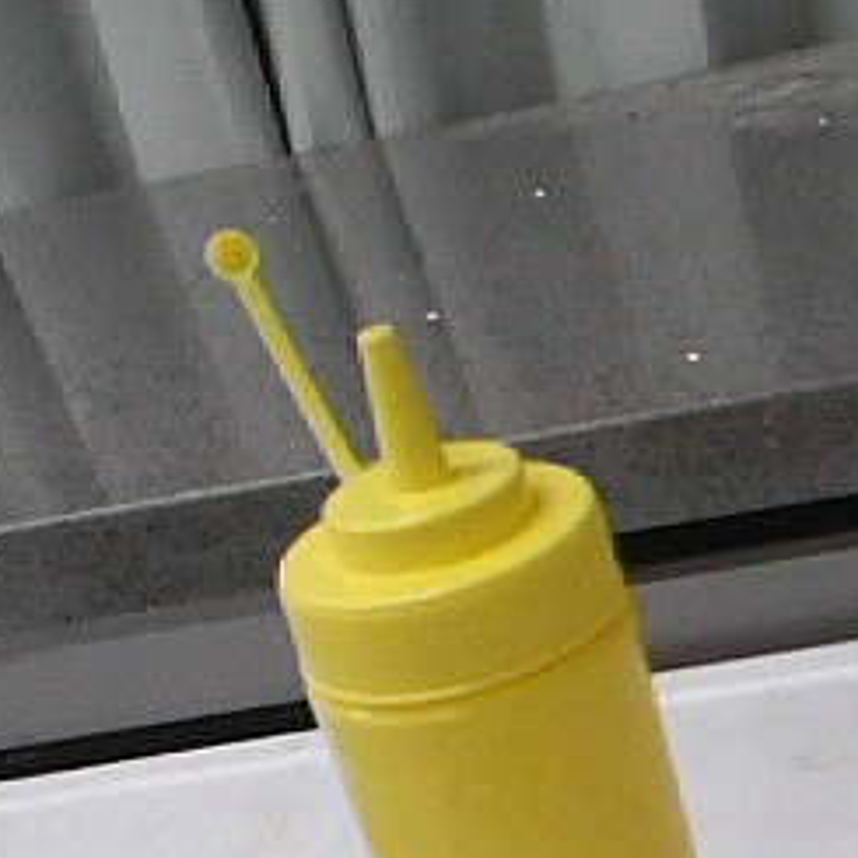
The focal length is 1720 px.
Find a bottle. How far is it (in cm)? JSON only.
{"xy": [460, 607], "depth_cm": 30.0}
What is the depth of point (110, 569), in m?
0.584
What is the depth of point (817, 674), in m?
0.574
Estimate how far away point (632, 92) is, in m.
1.057
